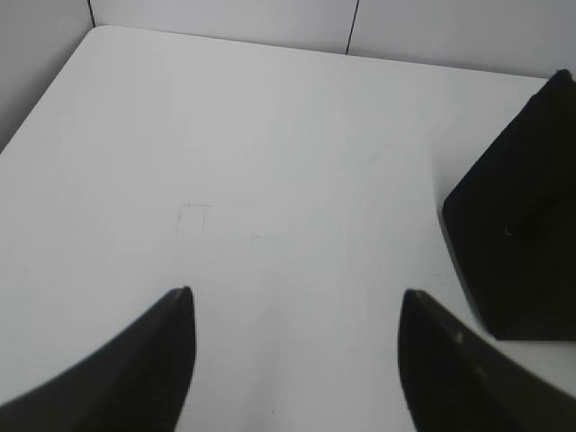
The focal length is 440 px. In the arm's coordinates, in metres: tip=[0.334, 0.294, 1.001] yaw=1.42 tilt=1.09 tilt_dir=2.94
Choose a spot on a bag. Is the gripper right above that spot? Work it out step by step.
Bag: at (517, 244)
Where the gripper would land: below the picture
Gap right in the picture ≈ 0.171 m
Gap up in the picture ≈ 0.133 m
Picture right, in the arm's axes = (cos(yaw), sin(yaw)) = (cos(1.42), sin(1.42)) = (0.150, 0.989)
Picture up, in the arm's axes = (-sin(yaw), cos(yaw)) = (-0.989, 0.150)
Move = gap right × picture right + gap up × picture up = 0.171 × (0.150, 0.989) + 0.133 × (-0.989, 0.150) = (-0.106, 0.189) m
Target = tip + move = (0.334, 0.294) + (-0.106, 0.189) = (0.228, 0.483) m
Distance to move = √((-0.106)² + 0.189²) = 0.217 m
Lined up (within 0.02 m)? 0.217 ≥ 0.02, so no
